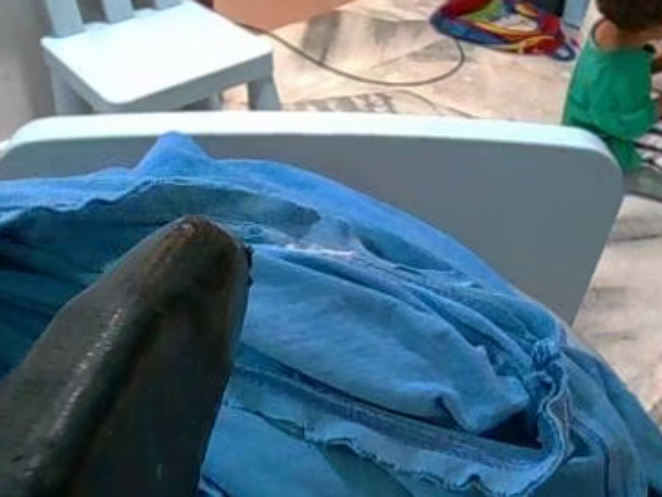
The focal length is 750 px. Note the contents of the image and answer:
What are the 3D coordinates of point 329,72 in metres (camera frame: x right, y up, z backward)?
(0.000, 0.379, -1.624)

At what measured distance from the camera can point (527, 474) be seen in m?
0.192

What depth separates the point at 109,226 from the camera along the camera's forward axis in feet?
0.770

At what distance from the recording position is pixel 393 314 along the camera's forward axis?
0.708ft

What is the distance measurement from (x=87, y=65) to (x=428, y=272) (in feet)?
3.392

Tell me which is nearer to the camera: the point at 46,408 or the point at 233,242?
the point at 46,408

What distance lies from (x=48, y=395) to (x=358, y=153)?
0.358 meters

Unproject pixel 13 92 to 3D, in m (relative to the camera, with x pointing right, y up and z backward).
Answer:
(-0.510, 0.253, -1.282)

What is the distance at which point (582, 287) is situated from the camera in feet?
1.511

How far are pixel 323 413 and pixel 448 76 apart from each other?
1.507 meters

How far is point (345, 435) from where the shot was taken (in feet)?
0.680

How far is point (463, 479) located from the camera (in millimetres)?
198

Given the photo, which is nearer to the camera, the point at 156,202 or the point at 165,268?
the point at 165,268

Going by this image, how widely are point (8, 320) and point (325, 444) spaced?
99mm

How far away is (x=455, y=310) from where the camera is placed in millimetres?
221

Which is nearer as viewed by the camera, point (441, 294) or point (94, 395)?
point (94, 395)

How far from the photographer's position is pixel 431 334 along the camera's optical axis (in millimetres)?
212
